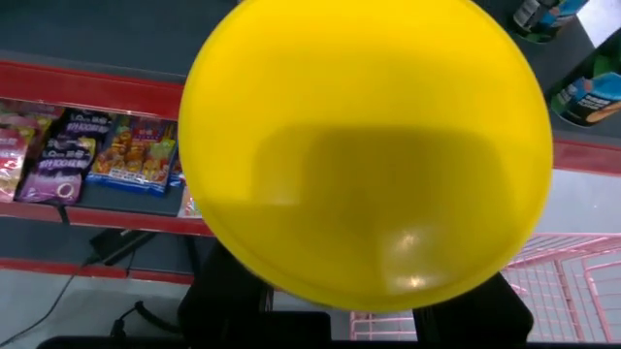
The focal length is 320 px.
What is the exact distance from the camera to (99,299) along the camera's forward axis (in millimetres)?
1019

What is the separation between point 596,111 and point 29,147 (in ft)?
3.258

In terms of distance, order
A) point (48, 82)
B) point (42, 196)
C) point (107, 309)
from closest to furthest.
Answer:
1. point (48, 82)
2. point (42, 196)
3. point (107, 309)

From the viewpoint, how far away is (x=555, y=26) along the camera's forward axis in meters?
0.437

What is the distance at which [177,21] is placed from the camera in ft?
1.226

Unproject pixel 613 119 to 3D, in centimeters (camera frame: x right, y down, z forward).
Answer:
(37.8, -7.4, 38.9)

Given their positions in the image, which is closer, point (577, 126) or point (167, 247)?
point (577, 126)

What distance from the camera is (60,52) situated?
13.06 inches

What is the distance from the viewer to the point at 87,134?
0.737 m

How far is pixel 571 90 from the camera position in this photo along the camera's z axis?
0.368 metres

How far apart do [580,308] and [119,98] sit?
92.6cm

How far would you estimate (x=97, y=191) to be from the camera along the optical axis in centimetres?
69.1

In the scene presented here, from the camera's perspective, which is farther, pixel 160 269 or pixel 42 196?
pixel 160 269

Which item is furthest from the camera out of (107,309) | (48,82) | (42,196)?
(107,309)

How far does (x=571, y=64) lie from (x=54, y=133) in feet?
3.303

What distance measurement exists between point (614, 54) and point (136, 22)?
1.705 ft

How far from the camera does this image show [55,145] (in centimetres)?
72.2

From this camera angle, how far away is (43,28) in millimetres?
345

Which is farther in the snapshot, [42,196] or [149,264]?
[149,264]

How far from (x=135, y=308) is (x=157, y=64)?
3.120ft

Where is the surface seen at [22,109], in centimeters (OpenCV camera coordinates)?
(-66.7, -16.6, 74.2)

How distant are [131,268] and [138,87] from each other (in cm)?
88.1

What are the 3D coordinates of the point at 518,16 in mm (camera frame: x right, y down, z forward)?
(302, -233, 450)
